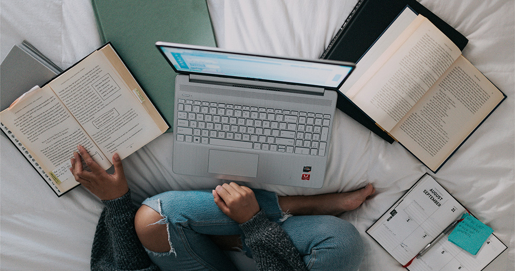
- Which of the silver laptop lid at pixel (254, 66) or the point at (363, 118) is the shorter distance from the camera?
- The silver laptop lid at pixel (254, 66)
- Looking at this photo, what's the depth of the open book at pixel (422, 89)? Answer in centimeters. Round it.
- Around 78 centimeters
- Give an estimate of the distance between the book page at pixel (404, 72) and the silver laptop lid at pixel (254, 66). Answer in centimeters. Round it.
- Around 35 centimeters
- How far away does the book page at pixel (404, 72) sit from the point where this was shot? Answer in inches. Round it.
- Around 31 inches
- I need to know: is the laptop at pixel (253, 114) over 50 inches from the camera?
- No
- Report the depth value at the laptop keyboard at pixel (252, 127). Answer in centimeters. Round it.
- Around 78 centimeters
